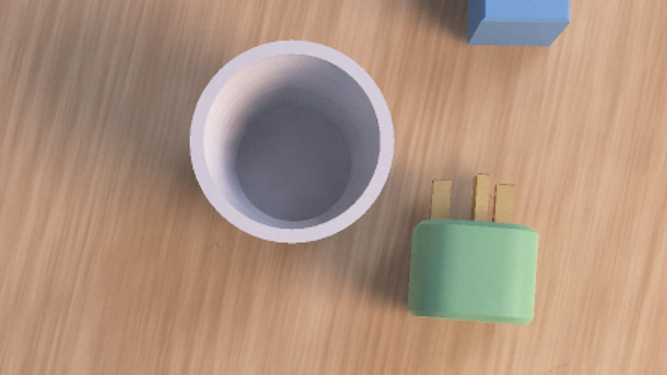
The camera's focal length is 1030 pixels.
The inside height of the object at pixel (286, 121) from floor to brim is 0.045 metres.
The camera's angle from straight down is 8°.
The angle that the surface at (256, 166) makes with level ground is 0°.
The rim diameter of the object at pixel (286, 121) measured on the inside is 0.055 metres.
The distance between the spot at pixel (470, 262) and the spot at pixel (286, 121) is 0.085 metres.
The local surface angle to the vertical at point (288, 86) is 10°.
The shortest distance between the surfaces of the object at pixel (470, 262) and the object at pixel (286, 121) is 0.019 metres.
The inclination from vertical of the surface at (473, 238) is 90°.
